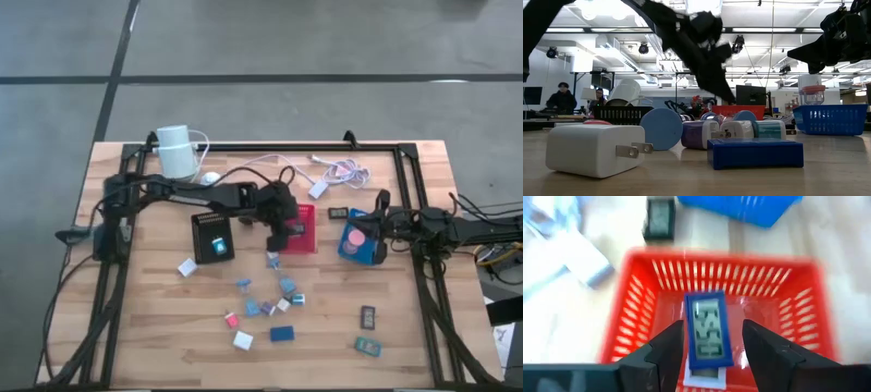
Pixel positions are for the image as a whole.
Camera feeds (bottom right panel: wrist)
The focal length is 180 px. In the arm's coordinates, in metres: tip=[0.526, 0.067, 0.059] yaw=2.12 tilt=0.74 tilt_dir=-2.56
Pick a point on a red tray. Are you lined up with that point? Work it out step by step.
Red tray: at (640, 304)
Where the gripper would land if lowered straight down: (712, 336)
Error right in the image ≈ -0.062 m
Error up in the image ≈ 0.026 m
Image right, in the arm's axes = (cos(yaw), sin(yaw)) = (cos(2.12), sin(2.12)) = (-0.522, 0.853)
Image up, in the arm's axes = (-sin(yaw), cos(yaw)) = (-0.853, -0.522)
Move = error right × image right + error up × image up = -0.062 × (-0.522, 0.853) + 0.026 × (-0.853, -0.522) = (0.010, -0.066) m
New position = tip + move = (0.526, 0.067) + (0.010, -0.066) = (0.536, 0.001) m
Distance to move = √(0.010² + (-0.066)²) = 0.067 m
Lined up (within 0.02 m)? 0.067 ≥ 0.02, so no
